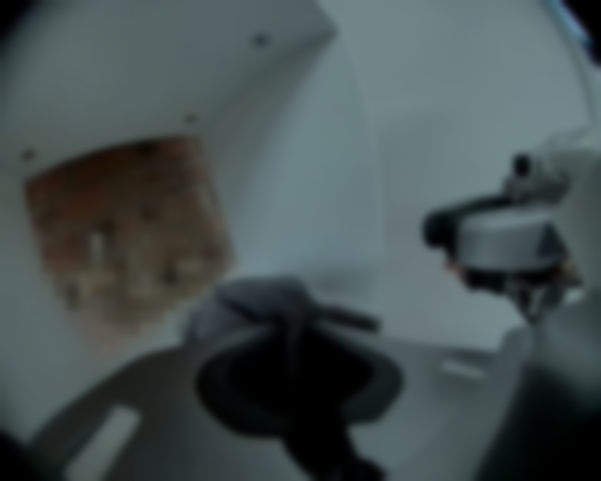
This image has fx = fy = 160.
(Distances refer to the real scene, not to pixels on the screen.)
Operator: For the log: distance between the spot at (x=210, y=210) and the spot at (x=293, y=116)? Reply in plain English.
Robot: About 27.1 cm.
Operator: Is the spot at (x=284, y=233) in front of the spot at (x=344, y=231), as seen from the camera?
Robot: No.
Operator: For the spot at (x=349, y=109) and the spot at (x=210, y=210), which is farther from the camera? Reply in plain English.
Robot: The spot at (x=210, y=210), it's more distant.
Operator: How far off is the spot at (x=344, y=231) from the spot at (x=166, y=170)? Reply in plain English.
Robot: They're about 32.0 cm apart.
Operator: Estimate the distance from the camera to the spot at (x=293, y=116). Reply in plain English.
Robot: It's about 11.6 cm away.
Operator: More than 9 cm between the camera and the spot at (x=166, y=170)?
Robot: Yes.
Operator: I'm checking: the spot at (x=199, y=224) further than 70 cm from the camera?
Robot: No.
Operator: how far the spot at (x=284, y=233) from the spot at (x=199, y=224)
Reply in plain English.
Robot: Roughly 22.2 cm in a straight line.
